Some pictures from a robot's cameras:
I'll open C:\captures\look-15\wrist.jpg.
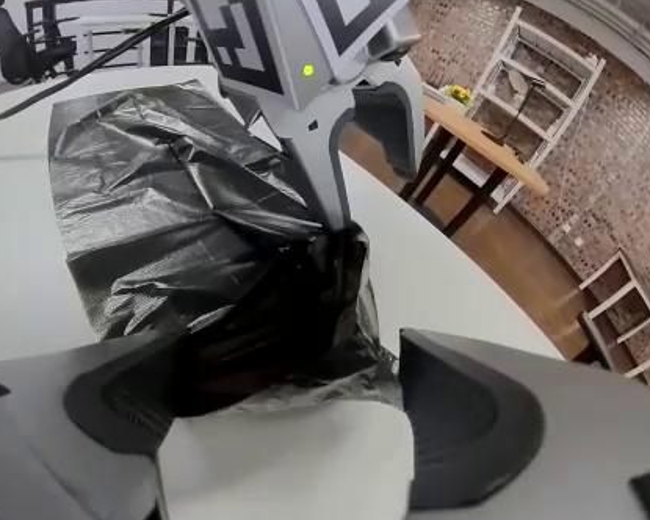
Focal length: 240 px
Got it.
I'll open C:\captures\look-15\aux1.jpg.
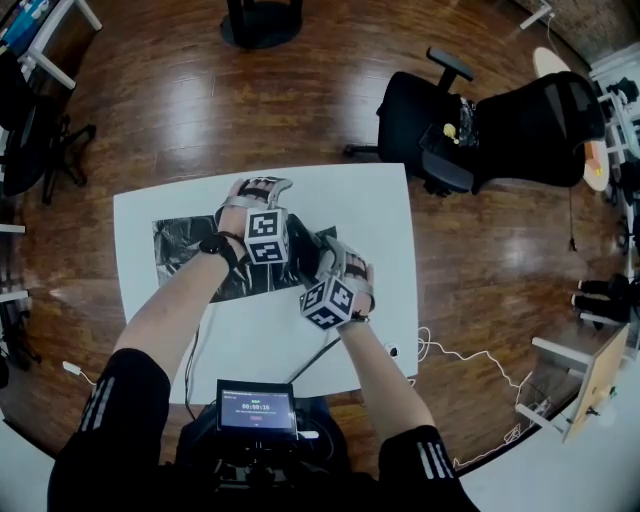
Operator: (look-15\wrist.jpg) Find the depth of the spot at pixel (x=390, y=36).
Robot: I'd estimate 7.6 cm.
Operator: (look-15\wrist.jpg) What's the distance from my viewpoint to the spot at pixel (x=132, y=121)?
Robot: The camera is 17.5 cm from the spot at pixel (x=132, y=121).
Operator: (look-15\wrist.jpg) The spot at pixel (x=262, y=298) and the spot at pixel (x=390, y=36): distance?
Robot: roughly 13.6 cm
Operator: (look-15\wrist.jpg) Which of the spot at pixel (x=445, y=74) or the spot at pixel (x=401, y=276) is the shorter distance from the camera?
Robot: It's the spot at pixel (x=401, y=276).
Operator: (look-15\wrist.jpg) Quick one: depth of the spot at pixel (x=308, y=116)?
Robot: The spot at pixel (x=308, y=116) sits about 10.2 cm away.
